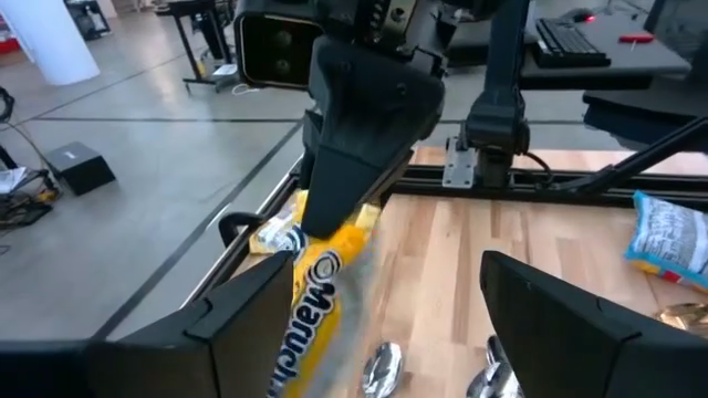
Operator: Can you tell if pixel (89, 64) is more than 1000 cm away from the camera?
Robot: No
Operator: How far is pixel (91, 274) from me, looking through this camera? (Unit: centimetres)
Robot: ~211.5 cm
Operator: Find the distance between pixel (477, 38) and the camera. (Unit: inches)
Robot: ~36.4 in
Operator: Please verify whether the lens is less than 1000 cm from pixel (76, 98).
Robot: Yes
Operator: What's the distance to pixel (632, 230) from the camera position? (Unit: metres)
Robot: ~0.502 m
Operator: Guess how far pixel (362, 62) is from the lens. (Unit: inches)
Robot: ~5.7 in
